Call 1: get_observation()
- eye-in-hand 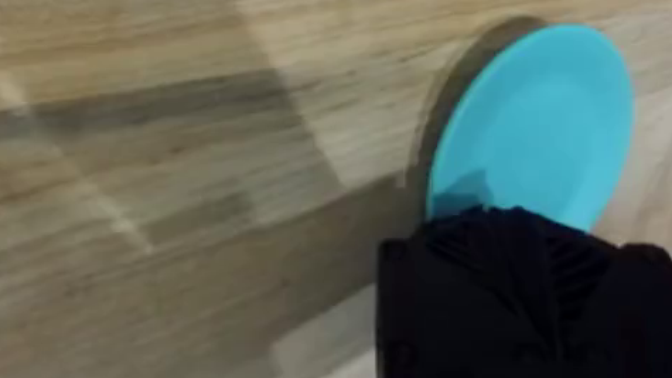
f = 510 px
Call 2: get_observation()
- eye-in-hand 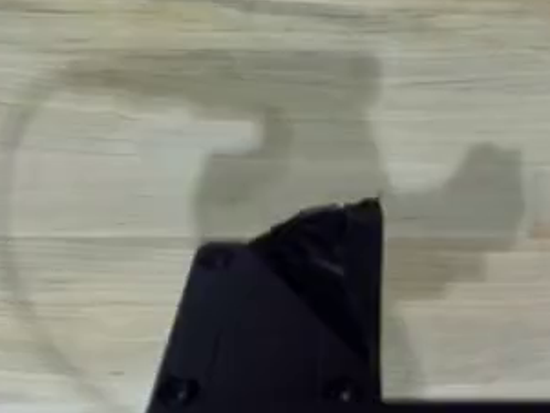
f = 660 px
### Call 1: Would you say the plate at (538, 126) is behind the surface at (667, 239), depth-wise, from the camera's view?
no

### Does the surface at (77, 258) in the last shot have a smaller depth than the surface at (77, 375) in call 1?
no

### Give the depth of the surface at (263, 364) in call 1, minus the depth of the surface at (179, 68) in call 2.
-215 millimetres

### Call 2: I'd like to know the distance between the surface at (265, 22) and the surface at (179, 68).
55 millimetres

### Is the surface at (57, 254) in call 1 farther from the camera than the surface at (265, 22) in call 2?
no

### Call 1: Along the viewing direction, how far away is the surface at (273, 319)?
168 millimetres

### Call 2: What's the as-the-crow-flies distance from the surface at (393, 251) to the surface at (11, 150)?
221 millimetres

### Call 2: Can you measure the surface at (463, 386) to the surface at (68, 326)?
235 millimetres

